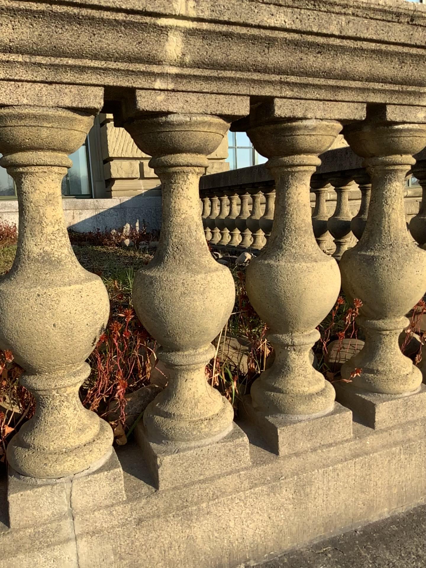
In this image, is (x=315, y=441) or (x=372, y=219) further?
(x=372, y=219)

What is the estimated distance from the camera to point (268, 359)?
109cm

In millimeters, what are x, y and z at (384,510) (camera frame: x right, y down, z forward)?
(392, 531, 1076)

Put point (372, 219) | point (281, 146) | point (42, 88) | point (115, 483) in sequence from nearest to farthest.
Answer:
point (42, 88) → point (115, 483) → point (281, 146) → point (372, 219)

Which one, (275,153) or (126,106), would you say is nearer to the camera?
(126,106)

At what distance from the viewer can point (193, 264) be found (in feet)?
2.85

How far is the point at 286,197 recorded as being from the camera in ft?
3.19

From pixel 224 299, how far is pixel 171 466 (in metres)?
0.33

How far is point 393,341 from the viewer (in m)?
1.12

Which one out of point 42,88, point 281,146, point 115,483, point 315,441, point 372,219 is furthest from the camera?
point 372,219

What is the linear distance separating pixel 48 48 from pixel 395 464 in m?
1.07

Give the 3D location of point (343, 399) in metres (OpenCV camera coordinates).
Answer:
(0.32, 0.29, 1.13)

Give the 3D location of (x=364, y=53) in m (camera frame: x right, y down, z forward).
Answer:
(0.27, -0.41, 0.85)

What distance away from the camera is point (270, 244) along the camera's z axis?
3.28ft

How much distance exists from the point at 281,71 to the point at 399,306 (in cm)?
58

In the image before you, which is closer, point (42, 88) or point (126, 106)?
point (42, 88)

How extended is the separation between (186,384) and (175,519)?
0.80 ft

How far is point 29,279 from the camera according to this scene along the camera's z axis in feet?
2.54

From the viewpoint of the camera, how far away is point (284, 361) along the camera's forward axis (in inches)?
40.7

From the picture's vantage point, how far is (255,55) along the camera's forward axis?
78 cm

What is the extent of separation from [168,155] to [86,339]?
354 millimetres

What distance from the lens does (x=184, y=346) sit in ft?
2.94

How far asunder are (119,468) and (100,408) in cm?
24
